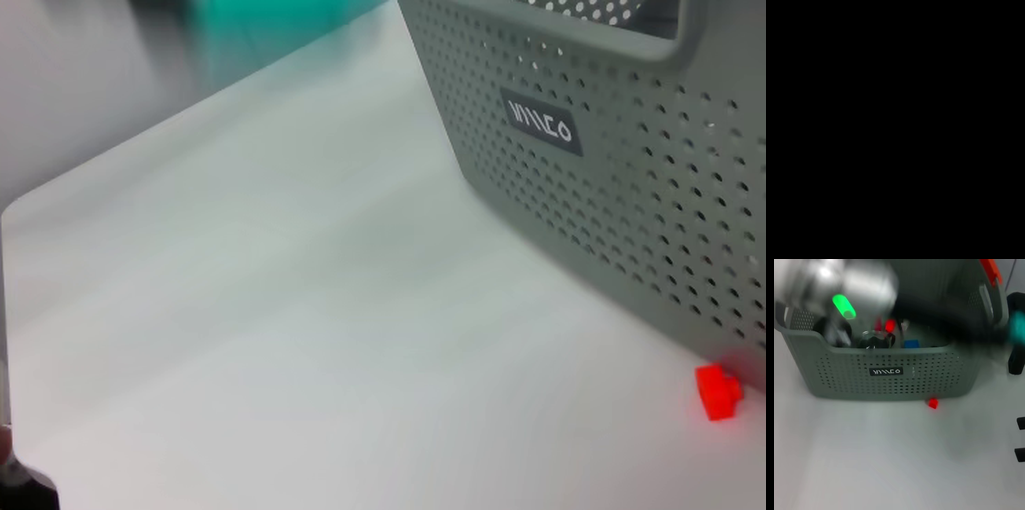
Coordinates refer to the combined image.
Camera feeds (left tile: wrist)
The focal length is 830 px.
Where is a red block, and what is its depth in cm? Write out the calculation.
Position in the image: (718, 392)
Edges: (713, 365), (728, 418)
Apparent size = √((728 − 713)² + (418 − 365)²) = 55 px
Actual size ≈ 2.1 cm
Depth = focal length × actual size ÷ apparent size = 830 × 2.1 ÷ 55 = 31.7 cm
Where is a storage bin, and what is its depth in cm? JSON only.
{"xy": [601, 73], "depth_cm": 29.6}
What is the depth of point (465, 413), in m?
0.386
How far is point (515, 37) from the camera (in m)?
0.340
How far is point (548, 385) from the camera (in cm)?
38.1
